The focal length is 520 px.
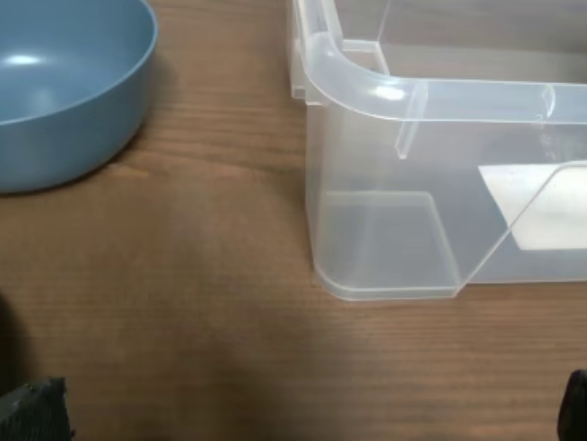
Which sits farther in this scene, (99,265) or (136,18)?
(136,18)

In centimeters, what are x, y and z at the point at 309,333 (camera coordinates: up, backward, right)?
(-5.4, -24.9, 0.8)

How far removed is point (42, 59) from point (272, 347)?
264 mm

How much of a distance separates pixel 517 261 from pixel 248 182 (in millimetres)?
156

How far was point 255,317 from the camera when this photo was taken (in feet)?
0.828

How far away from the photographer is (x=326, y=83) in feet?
0.508

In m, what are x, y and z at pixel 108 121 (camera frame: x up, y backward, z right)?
(0.052, -0.274, -0.097)

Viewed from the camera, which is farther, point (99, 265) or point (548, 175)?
point (99, 265)

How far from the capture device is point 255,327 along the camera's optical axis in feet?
0.817

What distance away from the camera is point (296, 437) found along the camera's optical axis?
0.710 feet

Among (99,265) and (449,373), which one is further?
(99,265)

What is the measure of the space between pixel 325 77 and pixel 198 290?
0.468 feet

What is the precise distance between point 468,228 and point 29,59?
0.314 m

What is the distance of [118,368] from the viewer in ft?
0.753

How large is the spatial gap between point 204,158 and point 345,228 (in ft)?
0.450

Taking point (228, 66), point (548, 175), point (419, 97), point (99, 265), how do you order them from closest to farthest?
point (419, 97)
point (548, 175)
point (99, 265)
point (228, 66)

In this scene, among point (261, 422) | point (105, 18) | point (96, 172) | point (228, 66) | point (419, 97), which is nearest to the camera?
point (419, 97)

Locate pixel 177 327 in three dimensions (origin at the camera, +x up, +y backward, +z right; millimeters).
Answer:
(-50, -246, -55)

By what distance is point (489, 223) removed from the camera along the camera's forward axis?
8.54 inches

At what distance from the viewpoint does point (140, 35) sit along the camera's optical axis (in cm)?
31.6

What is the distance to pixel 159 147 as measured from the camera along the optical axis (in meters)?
0.327

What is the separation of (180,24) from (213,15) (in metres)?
0.033

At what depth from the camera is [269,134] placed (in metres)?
0.344
